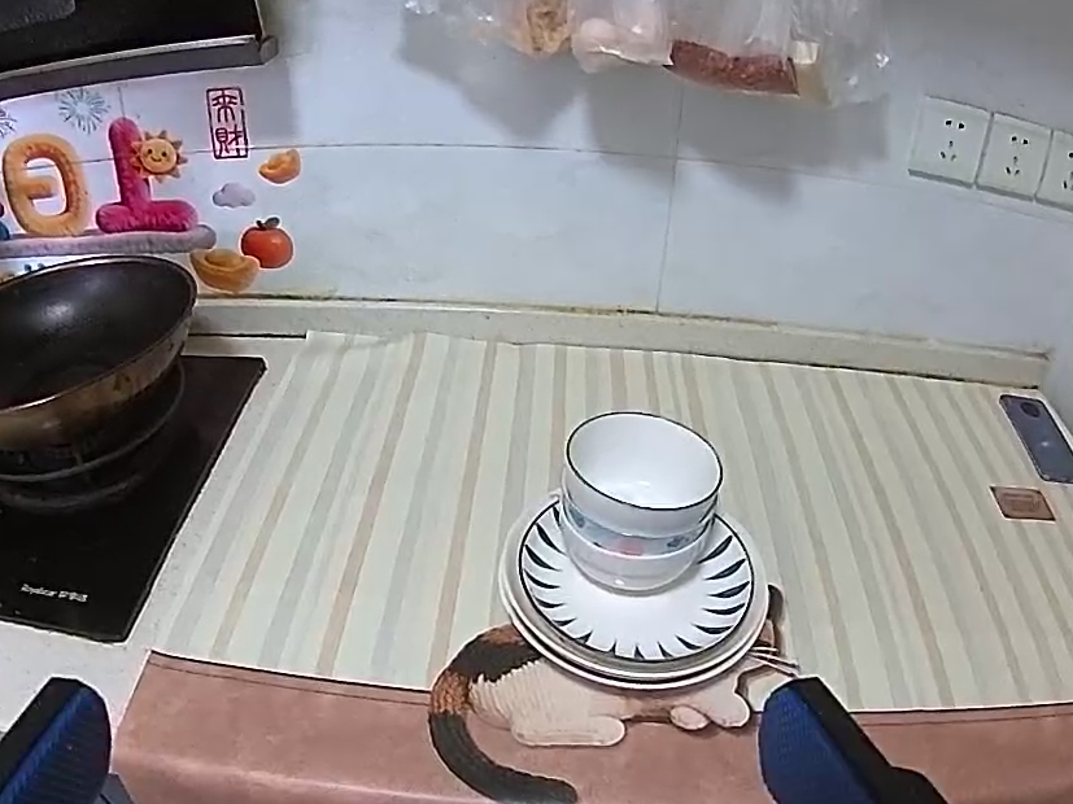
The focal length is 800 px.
Using top-left origin pixel coordinates, which of the small brown card at (1019, 501) or the wok has the maximum vertical coordinate? The small brown card.
If this photo were printed on thin paper, held up to a light and viewed from the back, on which side would the wok be: right or left? Right.
With x increasing rightward in the image, would sorting the list [the phone, the wok] by descending x leave it unchanged? Yes.
Reading the image from its top edge downward, does the small brown card at (1019, 501) come after the wok? Yes.
